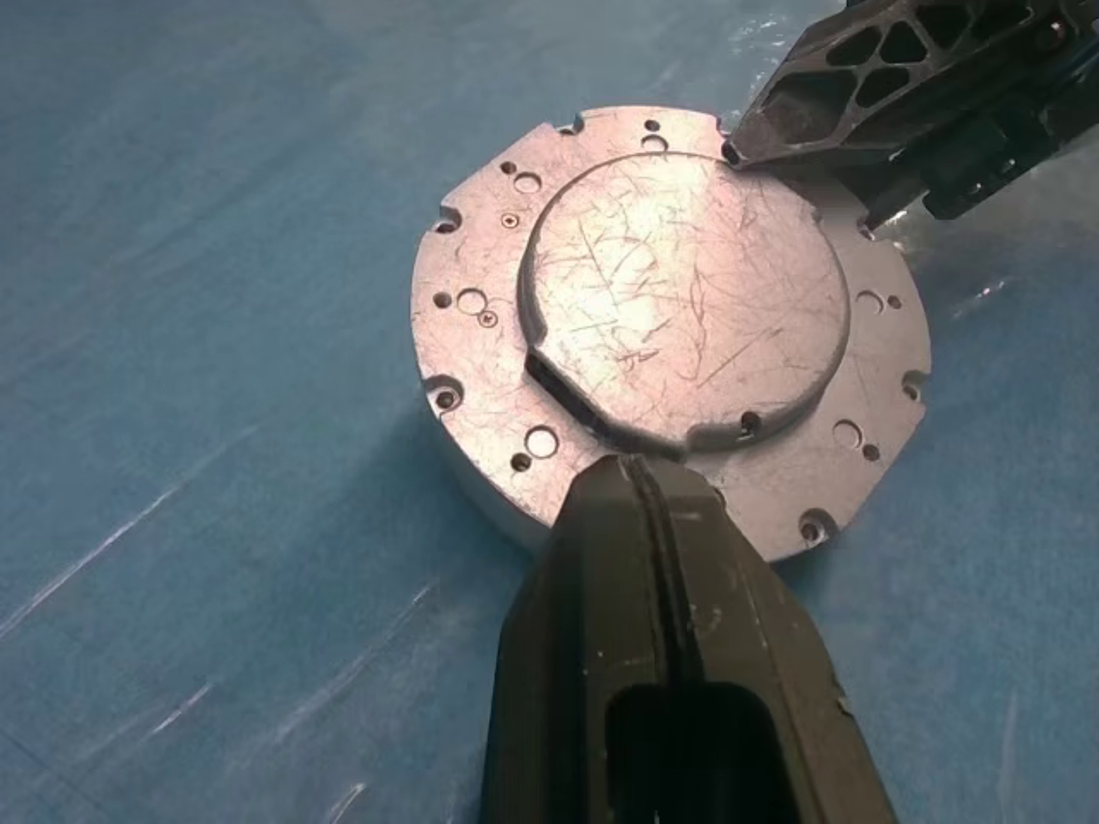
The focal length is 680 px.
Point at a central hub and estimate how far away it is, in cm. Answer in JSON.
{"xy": [684, 318], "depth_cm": 11.7}
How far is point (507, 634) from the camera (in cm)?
7.0
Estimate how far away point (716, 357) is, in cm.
11.4
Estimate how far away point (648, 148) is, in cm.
14.1
